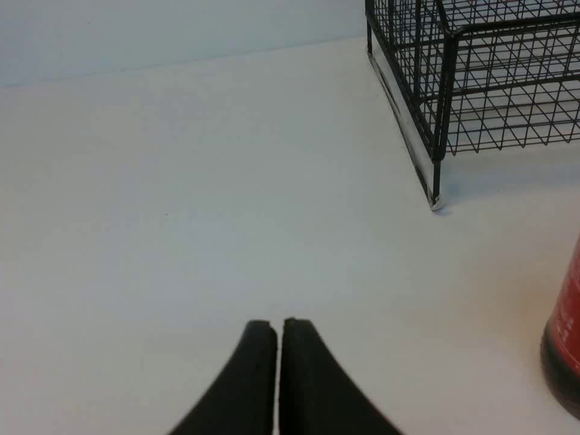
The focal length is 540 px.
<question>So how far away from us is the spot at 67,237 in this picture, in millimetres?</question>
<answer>~376 mm.</answer>
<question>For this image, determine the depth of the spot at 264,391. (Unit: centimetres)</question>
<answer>~8.5 cm.</answer>
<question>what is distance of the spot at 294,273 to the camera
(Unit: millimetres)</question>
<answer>~330 mm.</answer>
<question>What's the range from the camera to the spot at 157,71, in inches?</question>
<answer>~22.0 in.</answer>
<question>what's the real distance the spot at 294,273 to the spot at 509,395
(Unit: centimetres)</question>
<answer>~13.1 cm.</answer>
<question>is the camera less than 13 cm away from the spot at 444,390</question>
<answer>No.</answer>
